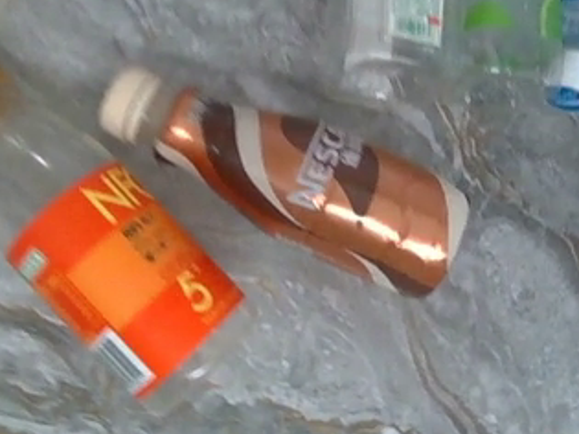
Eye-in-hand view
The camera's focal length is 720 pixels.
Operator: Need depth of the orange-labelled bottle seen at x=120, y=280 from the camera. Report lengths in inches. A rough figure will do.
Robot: Its depth is about 11 inches.
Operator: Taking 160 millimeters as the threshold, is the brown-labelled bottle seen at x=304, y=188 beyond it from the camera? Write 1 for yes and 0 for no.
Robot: 1
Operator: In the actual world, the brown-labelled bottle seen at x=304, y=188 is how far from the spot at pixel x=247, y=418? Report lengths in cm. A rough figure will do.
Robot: 11 centimeters
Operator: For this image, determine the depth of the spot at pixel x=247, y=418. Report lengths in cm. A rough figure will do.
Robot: Close to 33 centimeters.
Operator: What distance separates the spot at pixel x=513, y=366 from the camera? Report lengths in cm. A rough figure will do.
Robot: 38 centimeters from the camera.
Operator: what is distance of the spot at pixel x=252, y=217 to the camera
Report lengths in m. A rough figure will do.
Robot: I'd say 0.32 meters.
